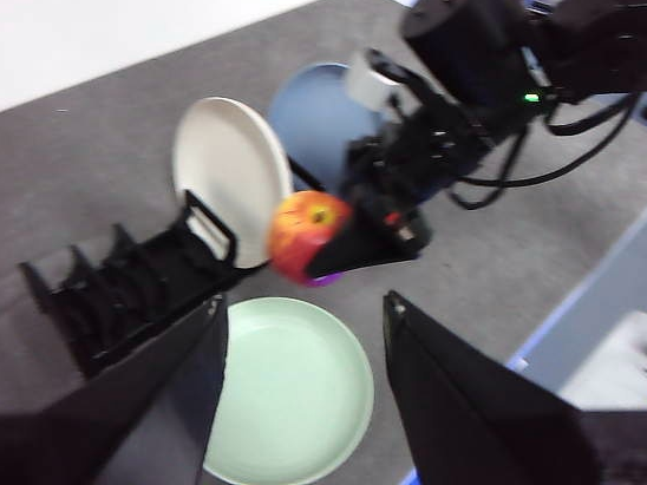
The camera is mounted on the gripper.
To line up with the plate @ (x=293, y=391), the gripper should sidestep left.
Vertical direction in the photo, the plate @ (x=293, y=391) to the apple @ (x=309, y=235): up.
